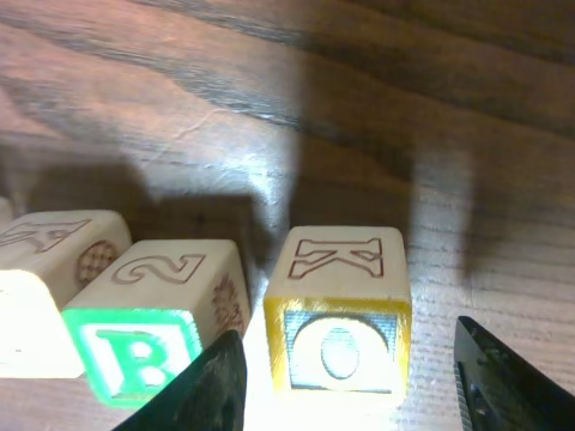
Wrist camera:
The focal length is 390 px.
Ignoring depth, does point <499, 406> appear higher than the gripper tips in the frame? No.
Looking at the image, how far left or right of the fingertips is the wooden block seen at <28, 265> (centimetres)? Roughly 6.5 cm to the left for the wooden block seen at <28, 265>.
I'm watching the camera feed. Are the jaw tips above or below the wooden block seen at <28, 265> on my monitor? The jaw tips appear below the wooden block seen at <28, 265> in the picture.
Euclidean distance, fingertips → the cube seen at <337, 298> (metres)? It's 0.027 m.
